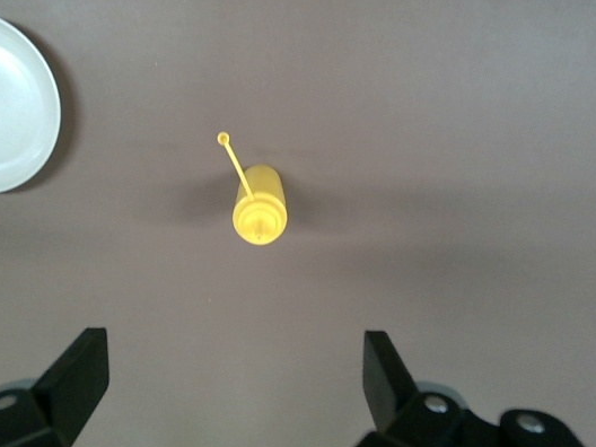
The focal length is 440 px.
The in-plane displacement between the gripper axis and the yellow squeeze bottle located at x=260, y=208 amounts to 0.6 cm to the right and 1.3 cm up.
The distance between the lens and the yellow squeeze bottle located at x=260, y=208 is 37.0 cm.
